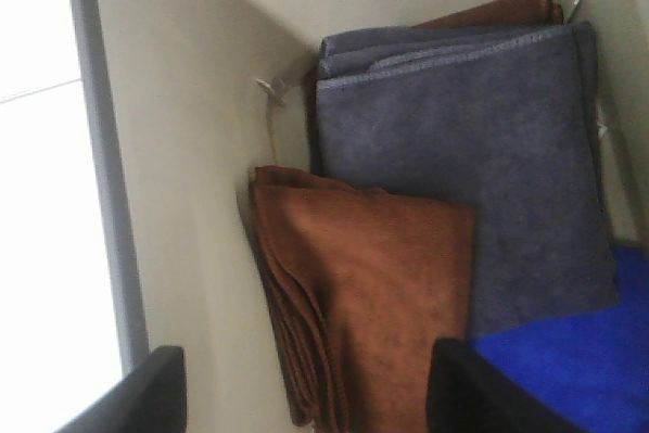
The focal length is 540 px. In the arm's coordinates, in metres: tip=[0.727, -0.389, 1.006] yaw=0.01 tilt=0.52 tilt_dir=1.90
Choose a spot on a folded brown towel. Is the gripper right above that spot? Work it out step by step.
Folded brown towel: pixel (372, 320)
Spot straight below the gripper: (354, 340)
Error right in the picture: about 0.011 m
Error up in the picture: about 0.011 m
Picture right, in the arm's axes = (cos(yaw), sin(yaw)) = (cos(0.01), sin(0.01)) = (1.000, 0.010)
Picture up, in the arm's axes = (-sin(yaw), cos(yaw)) = (-0.010, 1.000)
Move = error right * picture right + error up * picture up = 0.011 * (1.000, 0.010) + 0.011 * (-0.010, 1.000) = (0.011, 0.011) m
Goal = tip + move = (0.727, -0.389) + (0.011, 0.011) = (0.738, -0.378) m
Distance to move = sqrt(0.011^2 + 0.011^2) = 0.016 m
Lined up (within 0.02 m)? 0.016 < 0.02, so yes
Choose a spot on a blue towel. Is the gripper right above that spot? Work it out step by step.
Blue towel: pixel (561, 392)
Spot straight below the gripper: (354, 340)
Error right in the picture: about 0.118 m
Error up in the picture: about -0.030 m
Picture right, in the arm's axes = (cos(yaw), sin(yaw)) = (cos(0.01), sin(0.01)) = (1.000, 0.010)
Picture up, in the arm's axes = (-sin(yaw), cos(yaw)) = (-0.010, 1.000)
Move = error right * picture right + error up * picture up = 0.118 * (1.000, 0.010) + (-0.030) * (-0.010, 1.000) = (0.118, -0.029) m
Goal = tip + move = (0.727, -0.389) + (0.118, -0.029) = (0.845, -0.418) m
Distance to move = sqrt(0.118^2 + (-0.029)^2) = 0.122 m
Lined up (within 0.02 m)? 0.122 >= 0.02, so no
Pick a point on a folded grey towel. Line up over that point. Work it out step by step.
Folded grey towel: pixel (465, 142)
Spot straight below the gripper: (354, 340)
Error right in the picture: about 0.067 m
Error up in the picture: about 0.116 m
Picture right, in the arm's axes = (cos(yaw), sin(yaw)) = (cos(0.01), sin(0.01)) = (1.000, 0.010)
Picture up, in the arm's axes = (-sin(yaw), cos(yaw)) = (-0.010, 1.000)
Move = error right * picture right + error up * picture up = 0.067 * (1.000, 0.010) + 0.116 * (-0.010, 1.000) = (0.066, 0.117) m
Goal = tip + move = (0.727, -0.389) + (0.066, 0.117) = (0.793, -0.272) m
Distance to move = sqrt(0.066^2 + 0.117^2) = 0.134 m
Lined up before the move (within 0.02 m)? 0.134 >= 0.02, so no
